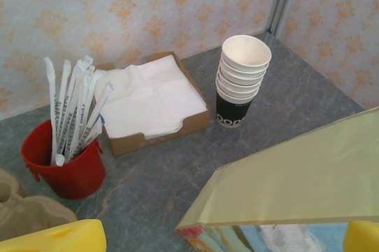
**Relative to the TCP, is the brown pulp carrier seen at 24,207 off to the right?**
no

**Along the gripper's pointing direction, would the brown pulp carrier seen at 24,207 lie beyond a 10 centimetres advance?**
yes

